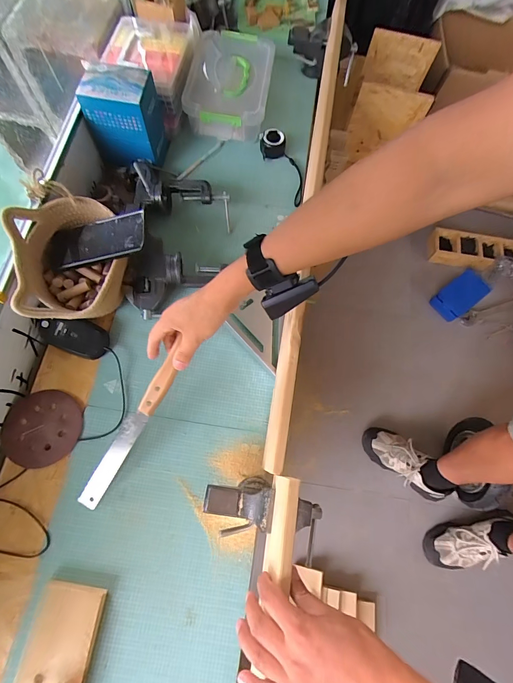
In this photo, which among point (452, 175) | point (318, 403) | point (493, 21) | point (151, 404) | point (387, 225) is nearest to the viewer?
point (452, 175)

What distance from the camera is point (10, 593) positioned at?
459 millimetres

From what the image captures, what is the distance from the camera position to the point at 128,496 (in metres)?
0.498

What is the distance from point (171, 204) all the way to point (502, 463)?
865 millimetres

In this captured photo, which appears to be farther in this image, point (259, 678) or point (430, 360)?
point (430, 360)

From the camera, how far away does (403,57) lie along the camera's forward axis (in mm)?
1034

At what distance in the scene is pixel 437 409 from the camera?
3.611 ft

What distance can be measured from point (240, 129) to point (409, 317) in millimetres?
884

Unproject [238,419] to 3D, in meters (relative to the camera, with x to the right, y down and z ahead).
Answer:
(-0.029, 0.128, 0.547)

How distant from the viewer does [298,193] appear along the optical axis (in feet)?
2.228

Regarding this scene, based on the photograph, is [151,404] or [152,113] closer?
[151,404]

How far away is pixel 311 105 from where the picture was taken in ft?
2.899

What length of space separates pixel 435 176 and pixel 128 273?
45.7cm

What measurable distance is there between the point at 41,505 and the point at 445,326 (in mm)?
1292

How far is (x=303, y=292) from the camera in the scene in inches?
15.30

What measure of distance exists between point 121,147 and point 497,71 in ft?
5.899

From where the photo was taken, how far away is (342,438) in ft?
3.485

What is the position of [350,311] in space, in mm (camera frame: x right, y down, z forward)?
(336, -106, 1192)

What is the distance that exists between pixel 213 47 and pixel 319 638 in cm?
100.0

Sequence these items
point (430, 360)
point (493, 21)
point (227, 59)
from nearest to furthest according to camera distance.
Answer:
1. point (227, 59)
2. point (430, 360)
3. point (493, 21)

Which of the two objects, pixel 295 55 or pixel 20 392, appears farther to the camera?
pixel 295 55

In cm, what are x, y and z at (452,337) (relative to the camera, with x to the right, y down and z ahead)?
(71.9, -1.3, 121.9)

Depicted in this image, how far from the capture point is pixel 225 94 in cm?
69.9
